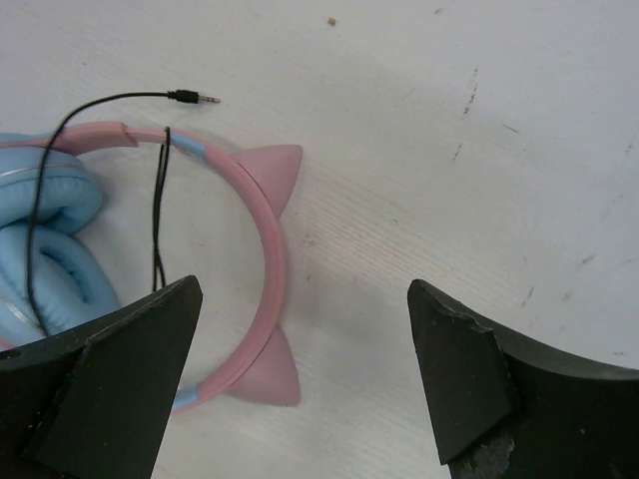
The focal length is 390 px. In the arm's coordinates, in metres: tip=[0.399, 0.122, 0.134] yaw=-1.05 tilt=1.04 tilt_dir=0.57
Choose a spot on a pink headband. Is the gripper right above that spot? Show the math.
Pink headband: at (258, 373)
Spot straight below the gripper: (324, 295)
Error right in the image ≈ -0.043 m
Error up in the image ≈ -0.051 m
Image right, in the arm's axes = (cos(yaw), sin(yaw)) = (cos(-1.05), sin(-1.05)) = (0.498, -0.867)
Image up, in the arm's axes = (-sin(yaw), cos(yaw)) = (0.867, 0.498)
Move = error right × image right + error up × image up = -0.043 × (0.498, -0.867) + (-0.051) × (0.867, 0.498) = (-0.066, 0.012) m
New position = tip + move = (0.399, 0.122) + (-0.066, 0.012) = (0.333, 0.134) m
Length of the move = √((-0.066)² + 0.012²) = 0.067 m
Lined up (within 0.02 m)? 0.067 ≥ 0.02, so no
